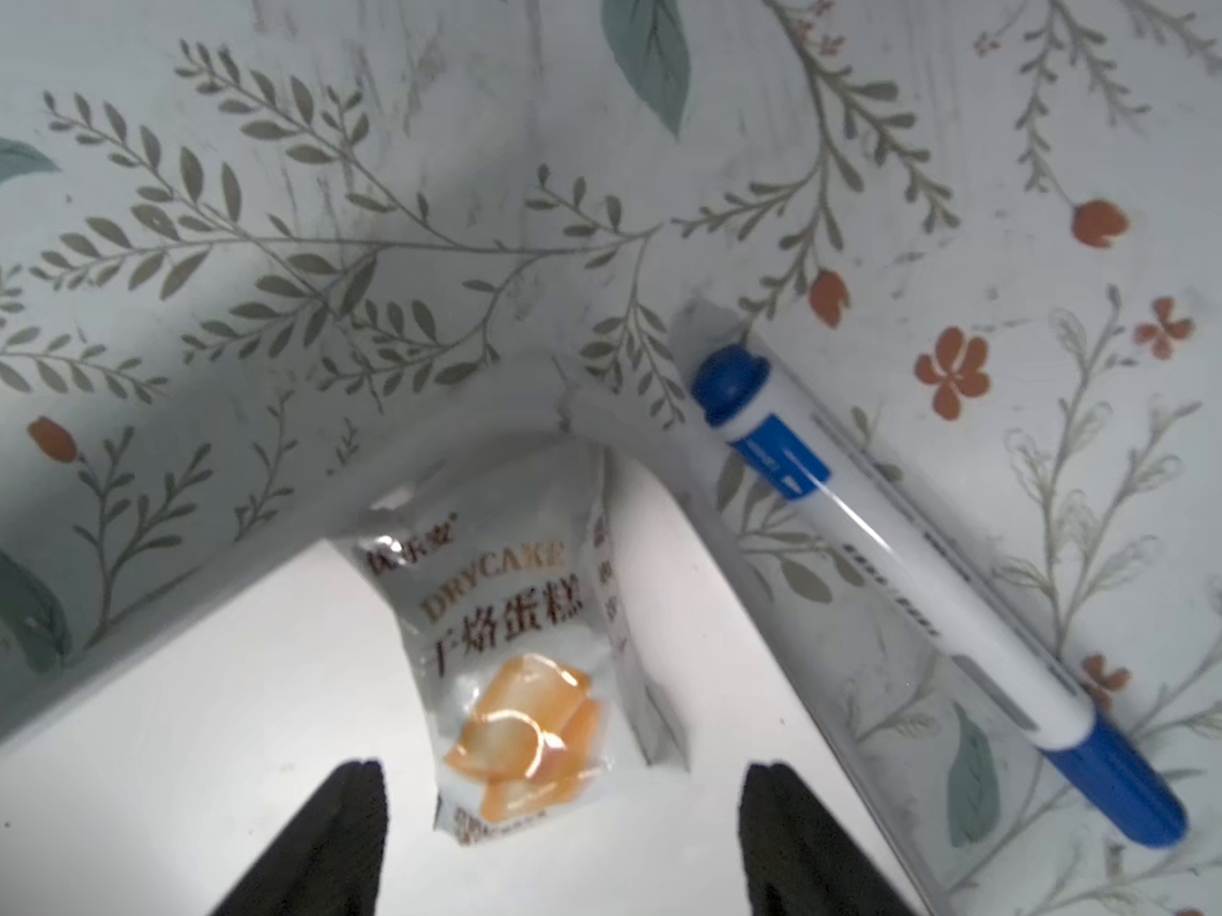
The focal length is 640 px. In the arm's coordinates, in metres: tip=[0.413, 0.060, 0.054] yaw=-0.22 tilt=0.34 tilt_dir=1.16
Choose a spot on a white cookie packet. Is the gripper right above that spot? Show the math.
White cookie packet: at (488, 559)
Spot straight below the gripper: (569, 725)
Offset right in the picture ≈ -0.014 m
Offset up in the picture ≈ 0.029 m
Picture right, in the arm's axes = (cos(yaw), sin(yaw)) = (cos(-0.22), sin(-0.22)) = (0.976, -0.218)
Picture up, in the arm's axes = (-sin(yaw), cos(yaw)) = (0.218, 0.976)
Move = offset right × picture right + offset up × picture up = -0.014 × (0.976, -0.218) + 0.029 × (0.218, 0.976) = (-0.007, 0.031) m
Target = tip + move = (0.413, 0.060) + (-0.007, 0.031) = (0.406, 0.091) m
Distance to move = √((-0.007)² + 0.031²) = 0.032 m
Lined up (within 0.02 m)? 0.032 ≥ 0.02, so no
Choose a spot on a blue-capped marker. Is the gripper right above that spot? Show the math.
Blue-capped marker: at (792, 445)
Spot straight below the gripper: (569, 725)
Offset right in the picture ≈ 0.041 m
Offset up in the picture ≈ 0.045 m
Picture right, in the arm's axes = (cos(yaw), sin(yaw)) = (cos(-0.22), sin(-0.22)) = (0.976, -0.218)
Picture up, in the arm's axes = (-sin(yaw), cos(yaw)) = (0.218, 0.976)
Move = offset right × picture right + offset up × picture up = 0.041 × (0.976, -0.218) + 0.045 × (0.218, 0.976) = (0.050, 0.035) m
Target = tip + move = (0.413, 0.060) + (0.050, 0.035) = (0.463, 0.095) m
Distance to move = √(0.050² + 0.035²) = 0.061 m
Lined up (within 0.02 m)? 0.061 ≥ 0.02, so no
